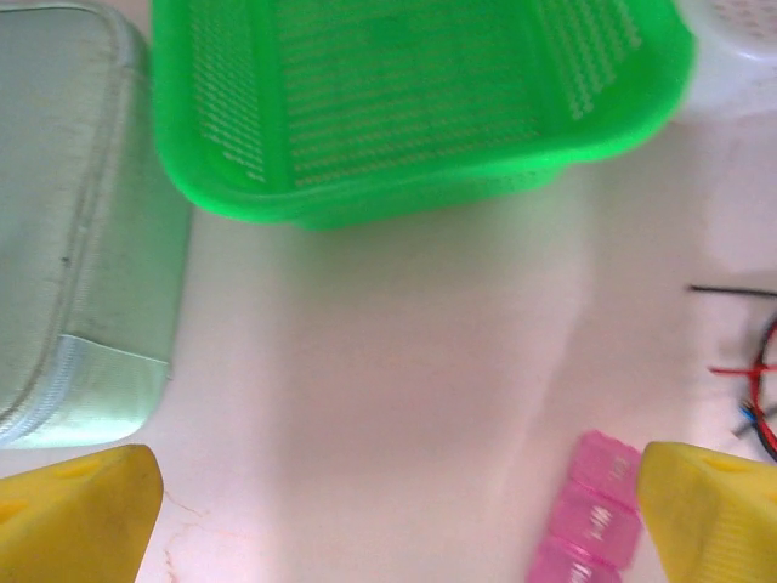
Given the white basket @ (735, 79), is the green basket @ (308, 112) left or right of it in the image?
left
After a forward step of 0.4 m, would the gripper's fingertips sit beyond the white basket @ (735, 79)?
yes
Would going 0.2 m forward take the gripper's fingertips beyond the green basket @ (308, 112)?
no
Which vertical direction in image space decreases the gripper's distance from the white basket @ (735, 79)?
up
